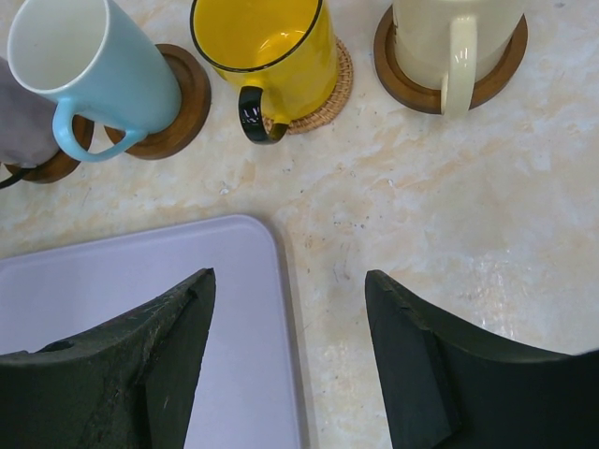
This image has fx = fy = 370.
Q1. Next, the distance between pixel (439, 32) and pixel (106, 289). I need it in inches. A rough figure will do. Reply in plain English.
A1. Roughly 13 inches in a straight line.

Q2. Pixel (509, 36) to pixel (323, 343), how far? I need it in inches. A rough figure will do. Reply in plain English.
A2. My estimate is 10 inches.

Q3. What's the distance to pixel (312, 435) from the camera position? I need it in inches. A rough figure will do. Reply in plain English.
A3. The depth is 11 inches.

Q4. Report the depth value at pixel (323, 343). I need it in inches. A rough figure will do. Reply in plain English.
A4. 11 inches, roughly.

